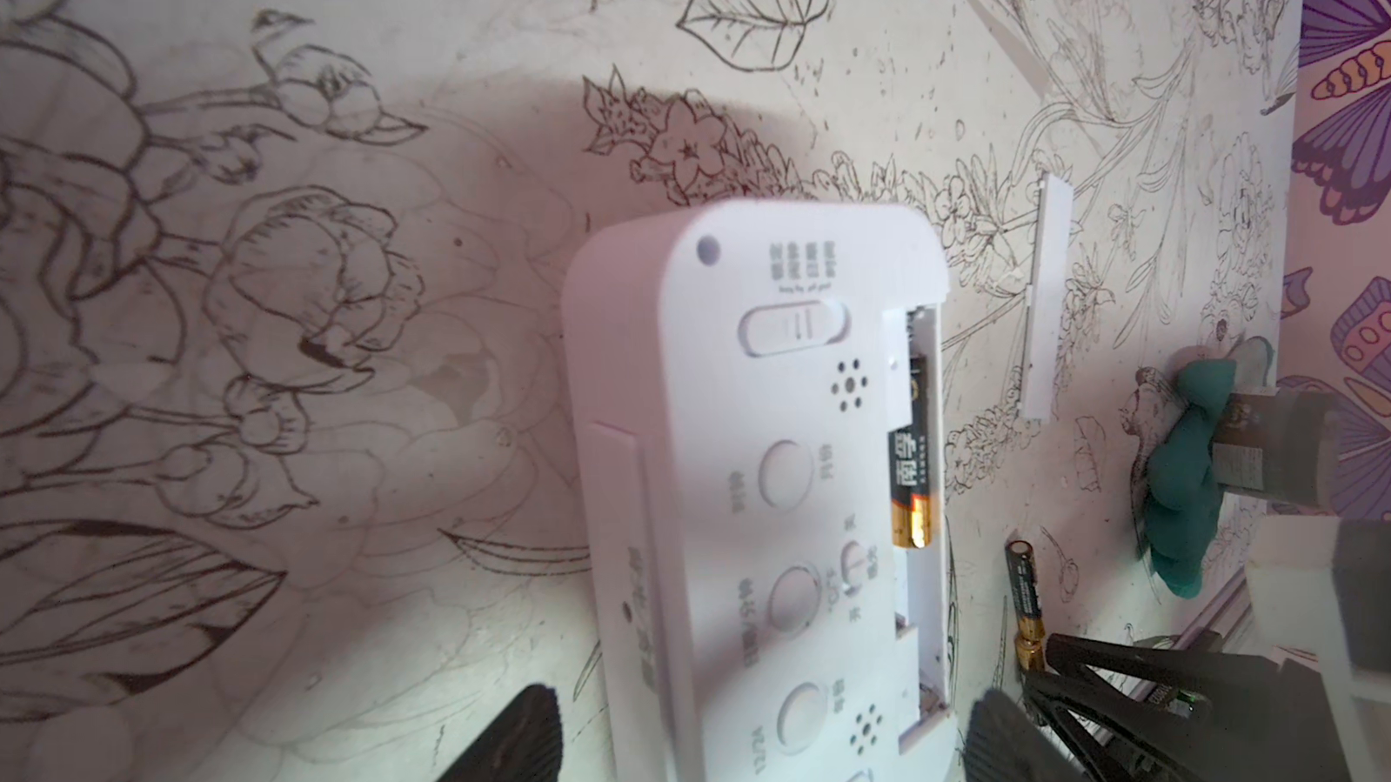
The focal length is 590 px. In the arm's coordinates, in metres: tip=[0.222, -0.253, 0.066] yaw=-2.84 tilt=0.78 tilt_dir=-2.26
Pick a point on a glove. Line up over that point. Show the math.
Glove: at (1181, 466)
Where the gripper would land: (733, 696)
Gap right in the picture ≈ 0.339 m
Gap up in the picture ≈ -0.009 m, ignoring height (the point only appears above the landing spot because of the viewpoint)
Picture right, in the arm's axes = (cos(yaw), sin(yaw)) = (cos(-2.84), sin(-2.84)) = (-0.955, -0.297)
Picture up, in the arm's axes = (-sin(yaw), cos(yaw)) = (0.297, -0.955)
Move = gap right × picture right + gap up × picture up = 0.339 × (-0.955, -0.297) + (-0.009) × (0.297, -0.955) = (-0.326, -0.092) m
Target = tip + move = (0.222, -0.253) + (-0.326, -0.092) = (-0.104, -0.345) m
Distance to move = √((-0.326)² + (-0.092)²) = 0.339 m
Lined up already (within 0.02 m)? 0.339 ≥ 0.02, so no
